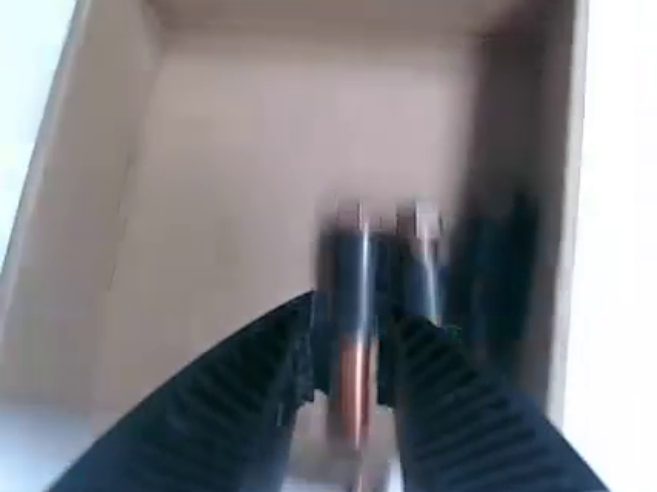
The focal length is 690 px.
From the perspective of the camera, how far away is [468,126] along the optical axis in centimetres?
23.3

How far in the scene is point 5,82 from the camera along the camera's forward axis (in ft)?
0.90

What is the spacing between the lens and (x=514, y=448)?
92 millimetres

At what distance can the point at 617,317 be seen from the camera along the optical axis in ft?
0.70

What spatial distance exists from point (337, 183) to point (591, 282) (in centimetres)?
9.0

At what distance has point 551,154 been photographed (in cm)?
19.1

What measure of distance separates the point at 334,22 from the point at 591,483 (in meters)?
0.20

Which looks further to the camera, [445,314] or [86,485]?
[445,314]

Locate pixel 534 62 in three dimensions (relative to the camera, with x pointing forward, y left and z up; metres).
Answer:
(0.232, -0.071, 0.063)

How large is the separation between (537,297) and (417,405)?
0.306 feet

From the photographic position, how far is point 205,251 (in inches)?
9.46

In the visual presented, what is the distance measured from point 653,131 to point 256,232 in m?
0.14

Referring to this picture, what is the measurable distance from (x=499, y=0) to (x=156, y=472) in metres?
0.19

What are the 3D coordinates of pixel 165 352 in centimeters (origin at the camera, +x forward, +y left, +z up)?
(23.5, 5.3, -3.5)

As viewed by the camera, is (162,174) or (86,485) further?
(162,174)

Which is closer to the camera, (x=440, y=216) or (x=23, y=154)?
(x=440, y=216)

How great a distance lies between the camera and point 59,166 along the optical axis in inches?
8.50

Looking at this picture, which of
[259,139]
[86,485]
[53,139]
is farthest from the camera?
[259,139]

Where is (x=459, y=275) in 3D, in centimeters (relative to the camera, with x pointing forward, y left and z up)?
(21.9, -4.2, -1.0)

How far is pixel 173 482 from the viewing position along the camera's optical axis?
0.09 meters

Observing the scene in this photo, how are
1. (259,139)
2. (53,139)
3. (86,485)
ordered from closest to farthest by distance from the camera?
(86,485) → (53,139) → (259,139)

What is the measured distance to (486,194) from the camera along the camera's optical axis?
22.5 centimetres

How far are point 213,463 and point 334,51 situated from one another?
0.610ft
